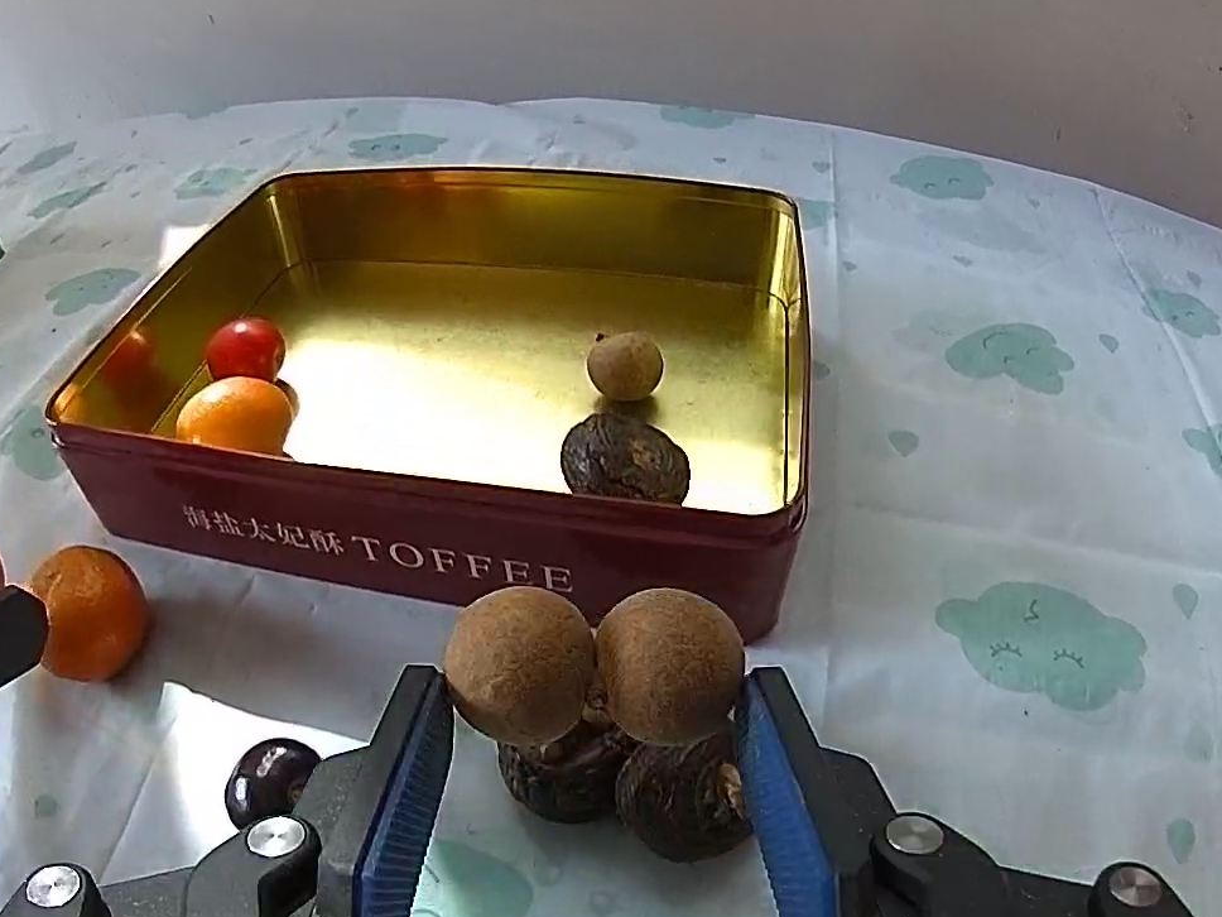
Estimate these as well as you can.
If this photo were rotated a quarter turn clockwise, would the brown fruit located at <522, 648> end up above or below the dark purple round fruit located at <269, 774>?
[1] above
[2] below
[2]
Seen from the reverse side of a transparent slide of this photo, which side of the brown fruit located at <522, 648> is the dark purple round fruit located at <269, 774> on: right or left?
[1] left
[2] right
[2]
Of the statements the tomato located at <249, 346> is nearer or the brown fruit located at <522, 648> is nearer, regarding closeness to the lens, which one holds?
[1] the brown fruit is nearer
[2] the tomato is nearer
[1]
A list sorted from nearest to farthest from the camera puts the tomato located at <249, 346> before the dark purple round fruit located at <269, 774>. Is that order wrong or correct?
[1] wrong
[2] correct
[1]
If the image were flipped top to bottom before planning, on which side, right or left, would the tomato located at <249, 346> appear?
[1] left
[2] right
[1]
If objects in the photo were listed from top to bottom, which of the dark purple round fruit located at <269, 774> or the dark wrinkled fruit located at <612, 455> would come earlier?
[1] the dark purple round fruit
[2] the dark wrinkled fruit
[2]
